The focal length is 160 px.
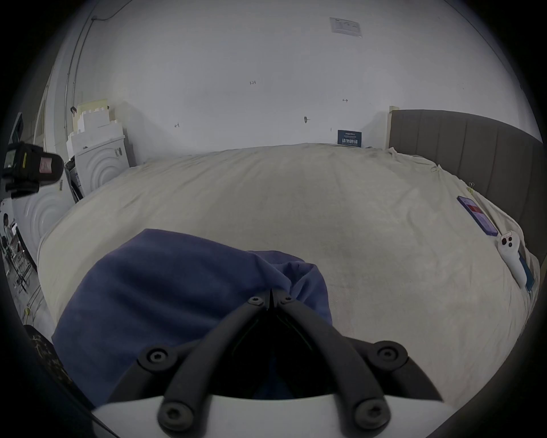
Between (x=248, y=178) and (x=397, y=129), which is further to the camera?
(x=397, y=129)

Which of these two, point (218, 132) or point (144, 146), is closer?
point (218, 132)

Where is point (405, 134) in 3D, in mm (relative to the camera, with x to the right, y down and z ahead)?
(732, -472, 622)

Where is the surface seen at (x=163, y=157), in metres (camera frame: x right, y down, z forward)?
(-0.957, -0.536, 1.134)

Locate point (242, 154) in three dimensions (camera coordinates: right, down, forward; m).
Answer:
(-0.140, -0.291, 0.686)

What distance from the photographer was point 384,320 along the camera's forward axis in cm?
10.0

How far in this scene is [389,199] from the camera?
0.872ft

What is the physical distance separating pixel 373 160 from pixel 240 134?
2.859 ft

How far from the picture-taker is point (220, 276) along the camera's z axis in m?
0.111

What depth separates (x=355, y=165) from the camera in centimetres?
45.6

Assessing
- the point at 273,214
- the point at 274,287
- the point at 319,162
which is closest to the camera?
the point at 274,287

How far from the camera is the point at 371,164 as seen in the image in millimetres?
468

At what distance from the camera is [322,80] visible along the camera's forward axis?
762 mm

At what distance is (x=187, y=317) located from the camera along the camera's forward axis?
97 mm

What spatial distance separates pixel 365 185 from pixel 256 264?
1.064 feet

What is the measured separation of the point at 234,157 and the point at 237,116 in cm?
54.5

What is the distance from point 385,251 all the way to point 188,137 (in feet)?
4.467

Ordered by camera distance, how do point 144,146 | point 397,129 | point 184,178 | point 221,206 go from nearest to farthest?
point 221,206
point 184,178
point 397,129
point 144,146

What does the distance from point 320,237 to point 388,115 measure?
1.177m

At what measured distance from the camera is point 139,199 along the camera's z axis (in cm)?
33.6

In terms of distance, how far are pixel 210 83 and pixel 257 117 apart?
1.480ft
